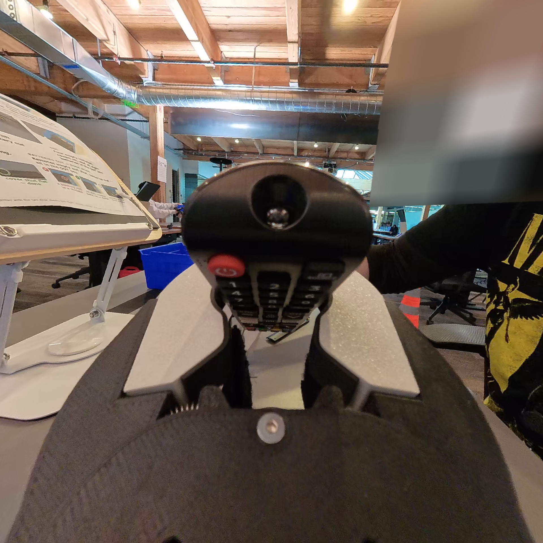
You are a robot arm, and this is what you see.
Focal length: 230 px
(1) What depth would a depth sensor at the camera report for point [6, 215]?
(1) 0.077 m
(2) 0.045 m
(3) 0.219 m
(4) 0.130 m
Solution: (3)
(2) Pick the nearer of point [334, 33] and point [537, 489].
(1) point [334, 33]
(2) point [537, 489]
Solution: (2)
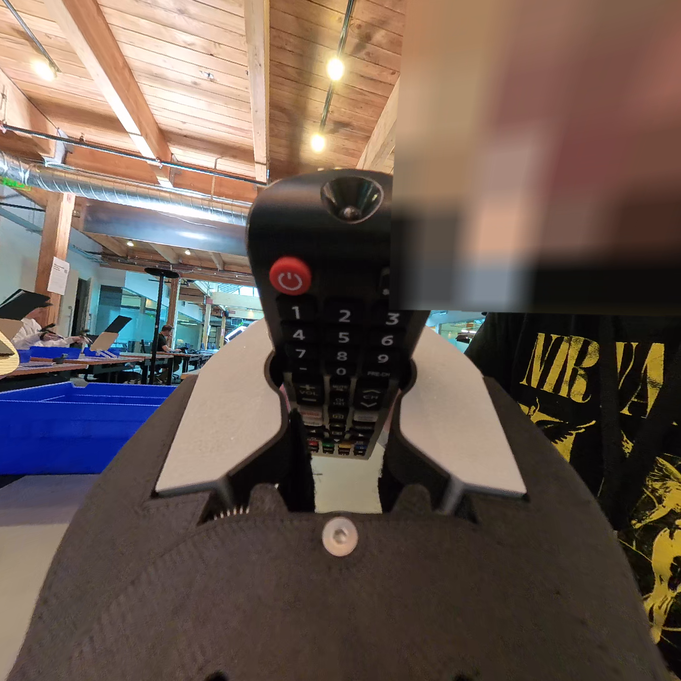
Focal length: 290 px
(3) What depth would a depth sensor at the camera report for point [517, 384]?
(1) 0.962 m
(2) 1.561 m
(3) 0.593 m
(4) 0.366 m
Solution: (4)
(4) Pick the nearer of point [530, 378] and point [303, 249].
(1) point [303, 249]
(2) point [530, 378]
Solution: (1)
